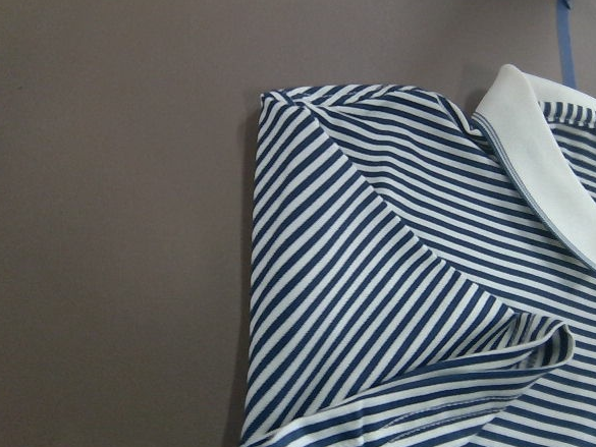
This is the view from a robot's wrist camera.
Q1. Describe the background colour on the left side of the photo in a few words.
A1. plain brownish grey

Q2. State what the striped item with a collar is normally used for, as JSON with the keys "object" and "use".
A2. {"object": "shirt", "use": "wearing on the upper body"}

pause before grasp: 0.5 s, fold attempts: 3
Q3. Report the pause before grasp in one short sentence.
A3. The pause before grasp is 0.5 s.

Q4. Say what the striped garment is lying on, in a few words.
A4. a plain brownish-grey surface

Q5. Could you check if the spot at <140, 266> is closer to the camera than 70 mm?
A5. No

